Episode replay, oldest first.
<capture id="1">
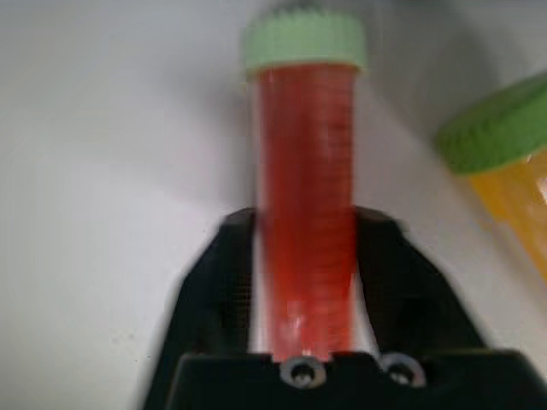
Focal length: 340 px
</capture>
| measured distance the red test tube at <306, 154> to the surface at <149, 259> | 7 cm. |
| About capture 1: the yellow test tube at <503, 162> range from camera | 9 cm. |
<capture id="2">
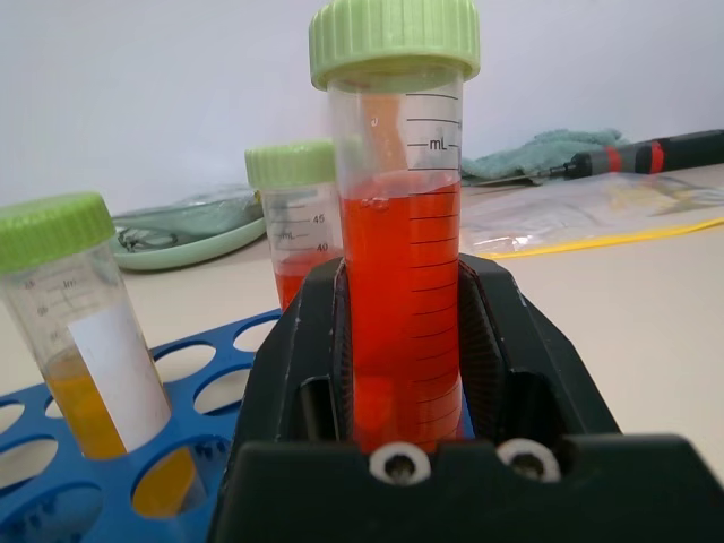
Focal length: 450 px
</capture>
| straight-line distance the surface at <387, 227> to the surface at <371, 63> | 3 cm. |
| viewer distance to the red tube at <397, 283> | 9 cm. |
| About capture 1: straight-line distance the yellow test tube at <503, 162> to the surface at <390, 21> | 5 cm. |
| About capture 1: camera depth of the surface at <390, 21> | 10 cm. |
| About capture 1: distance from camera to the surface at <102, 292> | 13 cm. |
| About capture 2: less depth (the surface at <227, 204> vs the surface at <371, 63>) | The surface at <371, 63>. |
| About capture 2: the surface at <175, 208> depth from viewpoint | 48 cm. |
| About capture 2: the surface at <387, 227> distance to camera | 8 cm. |
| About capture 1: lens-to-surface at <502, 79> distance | 11 cm. |
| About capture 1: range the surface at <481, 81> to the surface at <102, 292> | 15 cm. |
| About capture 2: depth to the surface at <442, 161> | 8 cm. |
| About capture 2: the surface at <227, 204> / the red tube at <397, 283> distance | 40 cm. |
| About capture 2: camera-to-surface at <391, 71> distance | 8 cm. |
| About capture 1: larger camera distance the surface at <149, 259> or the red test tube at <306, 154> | The surface at <149, 259>. |
